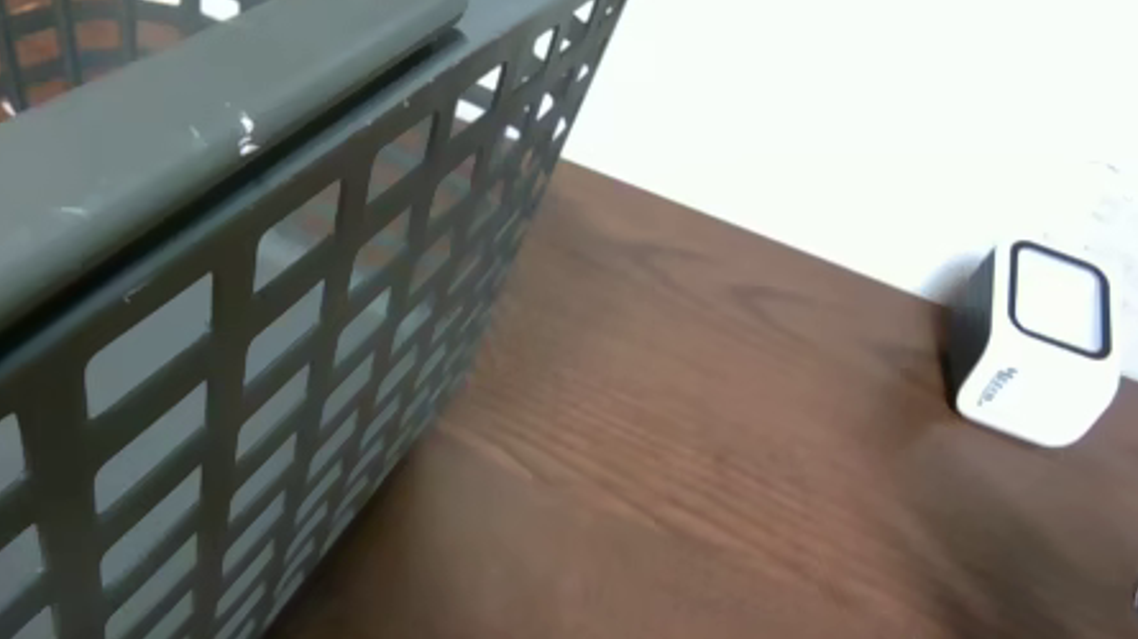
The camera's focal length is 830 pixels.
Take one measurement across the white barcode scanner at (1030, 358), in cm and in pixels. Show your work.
Actual span ~ 12.9 cm
Edges: (1006, 433), (1065, 256)
Apparent span = sqrt((1065 - 1006)**2 + (433 - 256)**2) = 187 px
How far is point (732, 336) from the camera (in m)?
0.556
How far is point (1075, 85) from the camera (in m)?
0.539
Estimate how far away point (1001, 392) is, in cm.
53.7
